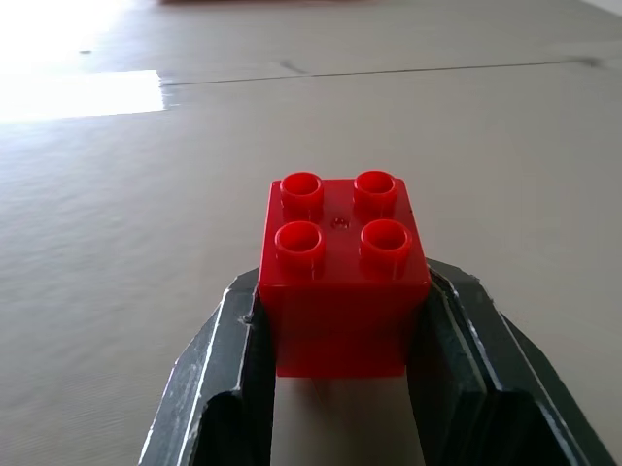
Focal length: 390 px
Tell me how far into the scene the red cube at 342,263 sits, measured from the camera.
Roughly 7.2 cm.
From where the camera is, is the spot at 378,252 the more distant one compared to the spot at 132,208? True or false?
False.
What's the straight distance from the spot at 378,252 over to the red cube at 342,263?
Roughly 0.8 cm.
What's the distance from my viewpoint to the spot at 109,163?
Roughly 16.6 cm.
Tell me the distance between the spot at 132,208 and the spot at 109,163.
Roughly 3.6 cm.
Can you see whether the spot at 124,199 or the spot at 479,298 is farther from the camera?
The spot at 124,199.
